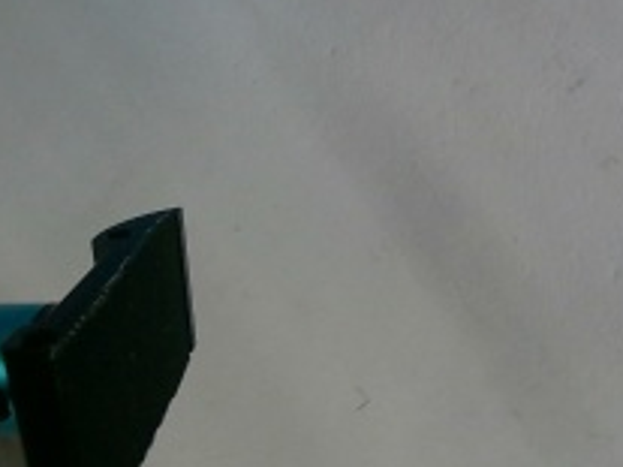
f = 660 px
[request] What's the range from the camera to the surface at column 67, row 369, in centimetres? Round it.
[reply] Approx. 7cm.
[request] How much distance separates the camera from the surface at column 7, row 338, in centimetres? Round it.
[reply] Approx. 7cm.
[request] How far is the surface at column 443, row 49 away from the surface at column 437, row 278, in centimetres? Round it.
[reply] Approx. 8cm.
[request] From where this photo was taken, how far away is the surface at column 4, row 179, in centimetres? Round it.
[reply] Approx. 23cm.
